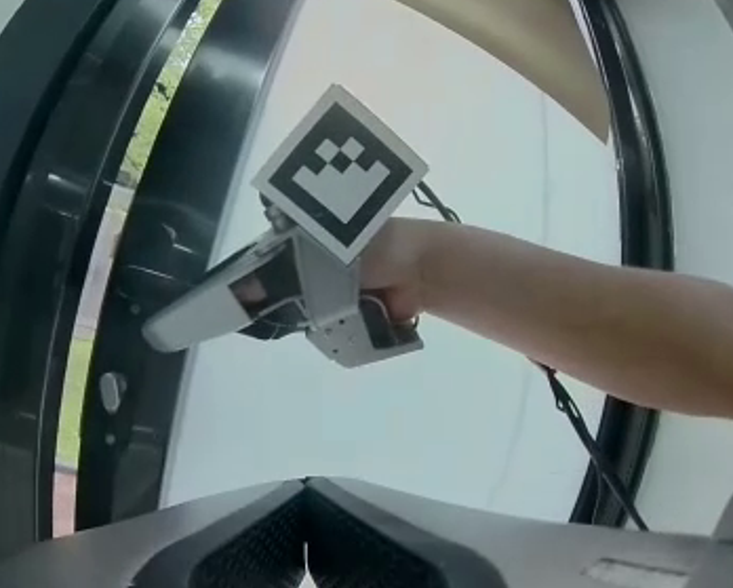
1. i need the depth for the surface at (540,146)
The surface at (540,146) sits 44.3 centimetres from the camera.
2. If I'm looking through this camera, how far away is the surface at (228,169)?
The estimated depth of the surface at (228,169) from the camera is 22.9 centimetres.
3. which one closer to camera, the surface at (369,104) or the surface at (87,418)?
Of the surface at (369,104) and the surface at (87,418), the one in front from the camera's view is the surface at (87,418).
